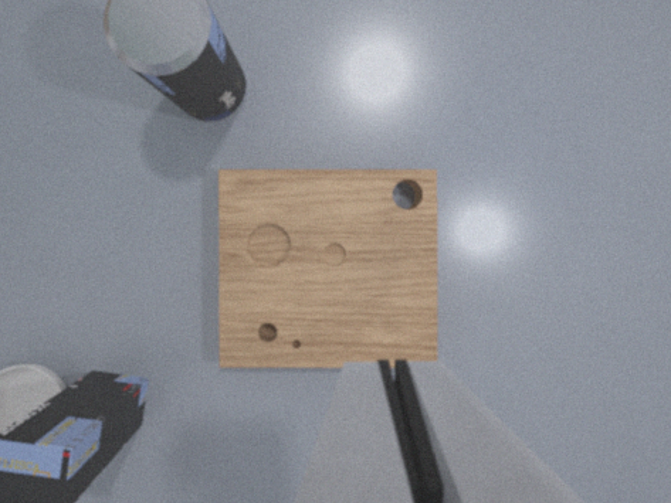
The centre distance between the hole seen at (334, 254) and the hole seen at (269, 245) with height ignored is 46 millimeters.
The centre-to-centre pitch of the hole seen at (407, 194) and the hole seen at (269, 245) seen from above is 102 millimeters.
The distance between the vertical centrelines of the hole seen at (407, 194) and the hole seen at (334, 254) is 65 millimeters.
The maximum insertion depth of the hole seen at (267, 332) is 18 millimeters.
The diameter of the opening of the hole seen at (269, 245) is 30 millimeters.
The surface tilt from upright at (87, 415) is 0°.
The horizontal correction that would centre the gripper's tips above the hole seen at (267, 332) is 68 millimeters.
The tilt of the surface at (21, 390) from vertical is 90°.
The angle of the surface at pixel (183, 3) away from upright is 90°.
